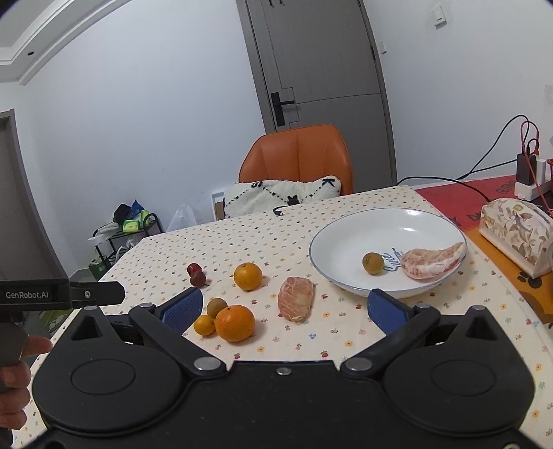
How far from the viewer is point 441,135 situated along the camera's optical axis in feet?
3.509

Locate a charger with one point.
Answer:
(527, 169)

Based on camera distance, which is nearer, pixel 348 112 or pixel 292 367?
pixel 292 367

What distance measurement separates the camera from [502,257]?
0.271 m

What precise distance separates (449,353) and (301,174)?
3.414 ft

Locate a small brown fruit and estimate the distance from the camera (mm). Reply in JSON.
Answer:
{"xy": [372, 263], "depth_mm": 308}

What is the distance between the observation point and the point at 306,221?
527 millimetres

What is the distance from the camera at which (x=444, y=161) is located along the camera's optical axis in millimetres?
1114

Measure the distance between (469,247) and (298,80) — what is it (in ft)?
5.393

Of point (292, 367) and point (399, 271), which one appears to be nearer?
point (292, 367)

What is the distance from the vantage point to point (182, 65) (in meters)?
1.496

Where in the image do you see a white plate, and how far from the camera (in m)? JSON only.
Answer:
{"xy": [346, 242], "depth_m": 0.384}

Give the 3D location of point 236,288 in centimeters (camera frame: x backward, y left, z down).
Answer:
(-36.3, 6.9, 8.8)

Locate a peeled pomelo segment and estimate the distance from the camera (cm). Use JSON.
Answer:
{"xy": [432, 261], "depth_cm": 25.5}

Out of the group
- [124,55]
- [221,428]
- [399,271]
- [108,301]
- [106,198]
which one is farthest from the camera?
[106,198]

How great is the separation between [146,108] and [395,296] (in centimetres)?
204.9

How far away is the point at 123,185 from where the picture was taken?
1.847m

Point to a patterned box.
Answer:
[515,228]

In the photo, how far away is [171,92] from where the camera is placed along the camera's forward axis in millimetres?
1578

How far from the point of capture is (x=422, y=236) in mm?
347

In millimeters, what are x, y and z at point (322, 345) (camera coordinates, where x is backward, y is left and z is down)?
(-238, -39, 119)

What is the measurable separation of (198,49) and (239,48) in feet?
0.985

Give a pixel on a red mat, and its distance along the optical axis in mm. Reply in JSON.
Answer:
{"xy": [460, 197], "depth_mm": 474}
